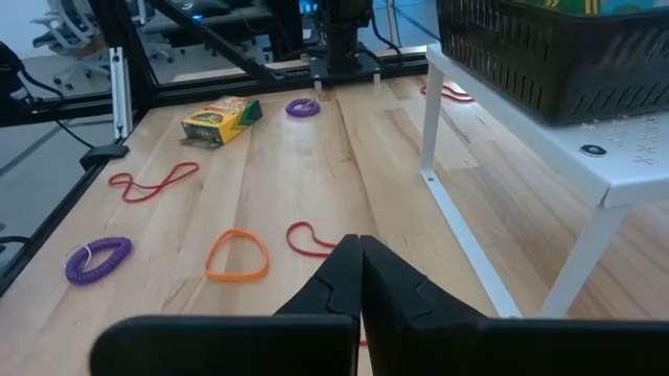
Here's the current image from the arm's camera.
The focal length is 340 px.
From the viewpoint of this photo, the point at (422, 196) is 34.7 cm away.
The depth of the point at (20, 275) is 30.8 cm.
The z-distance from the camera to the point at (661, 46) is 13.9 cm.
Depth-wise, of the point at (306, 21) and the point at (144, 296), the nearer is the point at (144, 296).
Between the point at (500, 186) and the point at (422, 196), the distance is 8.2 cm.
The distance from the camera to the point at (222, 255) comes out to 30.6 cm.
